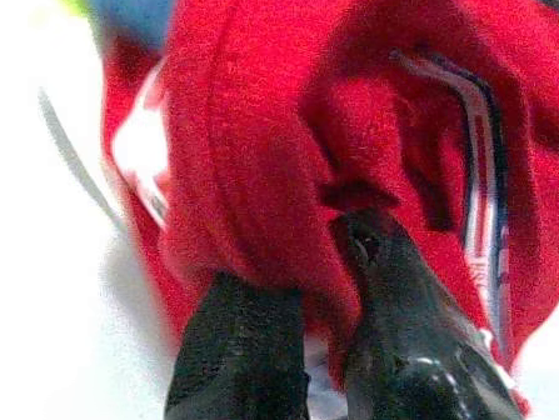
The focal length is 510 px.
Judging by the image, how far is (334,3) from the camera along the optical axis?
0.063 m

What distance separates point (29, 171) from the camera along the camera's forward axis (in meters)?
0.266

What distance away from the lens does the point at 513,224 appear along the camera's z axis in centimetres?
11.5

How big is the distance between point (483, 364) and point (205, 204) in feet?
0.128

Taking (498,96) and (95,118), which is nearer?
(498,96)

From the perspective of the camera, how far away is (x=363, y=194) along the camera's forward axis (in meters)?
0.092

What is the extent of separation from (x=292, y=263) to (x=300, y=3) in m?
0.033

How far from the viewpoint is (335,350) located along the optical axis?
0.240 feet

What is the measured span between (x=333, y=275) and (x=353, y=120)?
2.9cm

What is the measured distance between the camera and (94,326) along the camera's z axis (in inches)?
8.35

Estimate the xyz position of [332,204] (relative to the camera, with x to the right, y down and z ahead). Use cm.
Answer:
(0.9, -0.1, 8.7)

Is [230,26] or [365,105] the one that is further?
[365,105]

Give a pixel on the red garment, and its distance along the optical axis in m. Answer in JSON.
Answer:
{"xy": [280, 99], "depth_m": 0.058}

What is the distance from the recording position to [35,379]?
7.93 inches

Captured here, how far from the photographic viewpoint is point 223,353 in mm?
63

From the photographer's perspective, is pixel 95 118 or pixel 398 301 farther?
pixel 95 118

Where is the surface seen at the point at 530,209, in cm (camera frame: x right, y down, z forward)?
(5.6, 0.0, 11.4)
